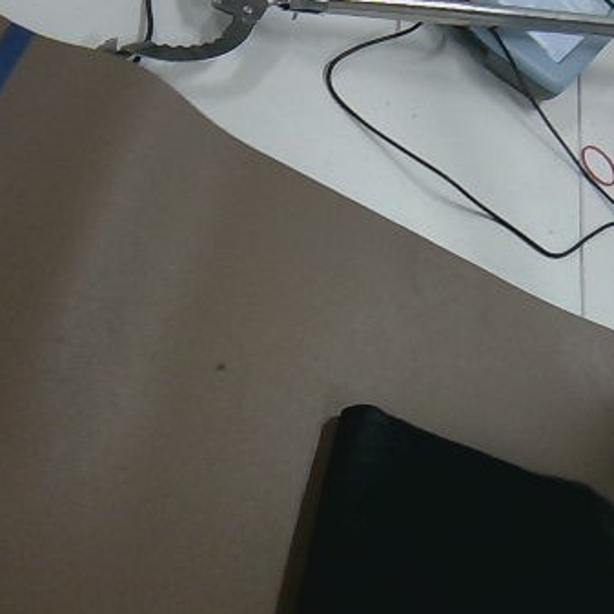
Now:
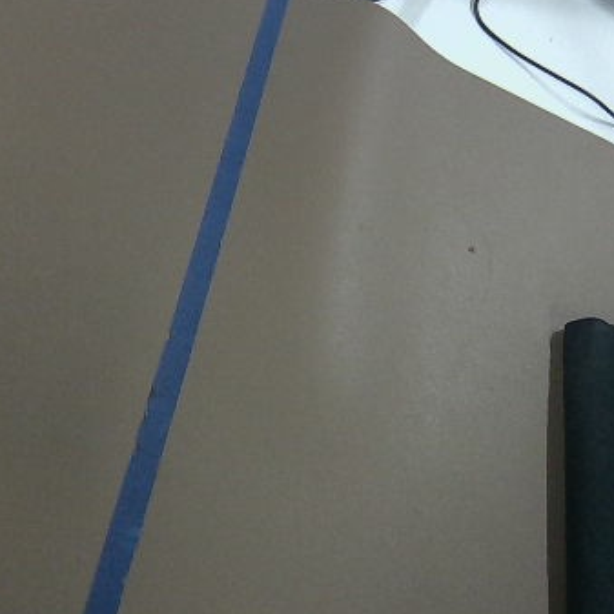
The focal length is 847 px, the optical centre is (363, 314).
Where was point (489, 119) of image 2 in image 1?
[272, 203]
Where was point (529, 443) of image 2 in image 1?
out of view
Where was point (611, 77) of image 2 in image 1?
[478, 160]
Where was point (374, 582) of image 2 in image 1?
out of view
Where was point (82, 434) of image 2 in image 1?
out of view
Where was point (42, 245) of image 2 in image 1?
out of view
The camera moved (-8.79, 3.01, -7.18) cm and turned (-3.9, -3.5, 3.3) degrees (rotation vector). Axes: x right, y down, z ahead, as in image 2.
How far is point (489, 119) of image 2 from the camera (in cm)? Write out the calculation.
Same point in image 1: (272, 203)
Lens distortion: small
Corrected for the turn = (272, 203) rotated by (3.9, 3.5, -3.3) degrees = (315, 148)
Parallax in x = 315 - 489 = -174 px
Pixels from centre = 315 - 363 = -48 px
Depth = (focal length * move right - pixels from centre * move ahead) / parallax = (847 * (-8.79) - (-48) * (-7.18)) / (-174) = (-7445.13 - 344.64) / (-174) = -7789.77 / (-174) = 44.8 cm
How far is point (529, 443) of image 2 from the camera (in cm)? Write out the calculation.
Same point in image 1: out of view, so can't triangulate
Depth by eye ≈ 36.8 cm
